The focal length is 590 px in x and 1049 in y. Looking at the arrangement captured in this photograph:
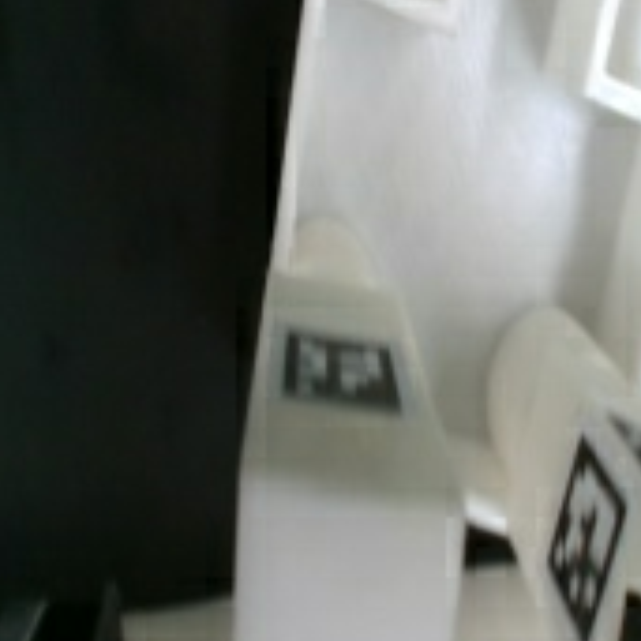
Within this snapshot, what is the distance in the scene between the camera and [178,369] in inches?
7.26

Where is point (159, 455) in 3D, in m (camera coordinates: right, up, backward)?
(-0.051, -0.024, -0.189)

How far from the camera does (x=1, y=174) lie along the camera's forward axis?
172 mm

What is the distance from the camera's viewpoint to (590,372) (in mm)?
156

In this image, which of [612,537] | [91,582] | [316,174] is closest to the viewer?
[612,537]

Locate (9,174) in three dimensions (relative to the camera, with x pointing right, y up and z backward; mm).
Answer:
(-89, 23, -172)

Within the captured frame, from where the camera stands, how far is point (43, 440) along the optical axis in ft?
0.612

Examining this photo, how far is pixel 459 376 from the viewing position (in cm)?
18.7

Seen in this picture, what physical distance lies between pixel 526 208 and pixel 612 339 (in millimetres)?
36

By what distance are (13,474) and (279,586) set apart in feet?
0.456

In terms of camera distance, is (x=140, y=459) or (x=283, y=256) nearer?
(x=283, y=256)

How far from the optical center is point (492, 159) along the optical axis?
0.576 feet

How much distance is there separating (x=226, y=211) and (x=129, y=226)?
0.094 ft

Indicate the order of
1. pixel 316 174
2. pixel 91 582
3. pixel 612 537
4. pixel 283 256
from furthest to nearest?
pixel 91 582, pixel 316 174, pixel 283 256, pixel 612 537

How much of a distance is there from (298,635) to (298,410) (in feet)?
0.070

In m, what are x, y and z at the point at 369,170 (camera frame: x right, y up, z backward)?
(0.014, 0.025, -0.175)

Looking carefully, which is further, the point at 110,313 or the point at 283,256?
the point at 110,313

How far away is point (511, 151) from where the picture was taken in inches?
6.91

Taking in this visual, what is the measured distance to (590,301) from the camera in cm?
18.5

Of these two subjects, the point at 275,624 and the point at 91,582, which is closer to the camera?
the point at 275,624

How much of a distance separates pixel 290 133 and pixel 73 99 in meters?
0.065

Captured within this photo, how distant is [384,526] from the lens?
0.270ft

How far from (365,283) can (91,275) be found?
0.083 m
